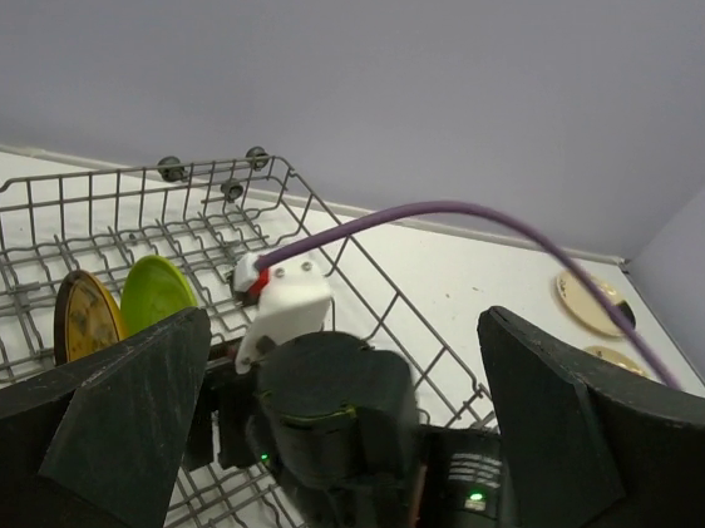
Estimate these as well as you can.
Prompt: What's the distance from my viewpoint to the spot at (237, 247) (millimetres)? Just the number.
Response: 651

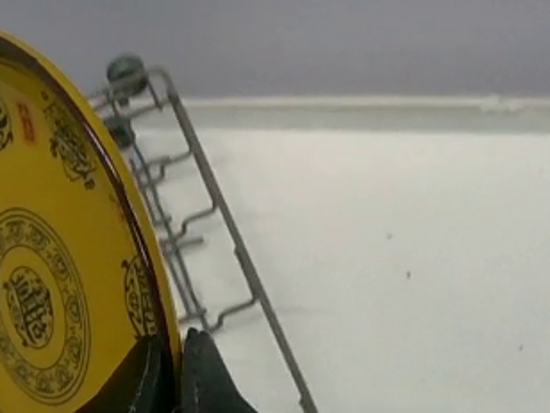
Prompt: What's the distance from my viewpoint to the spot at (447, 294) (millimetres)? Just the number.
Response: 479

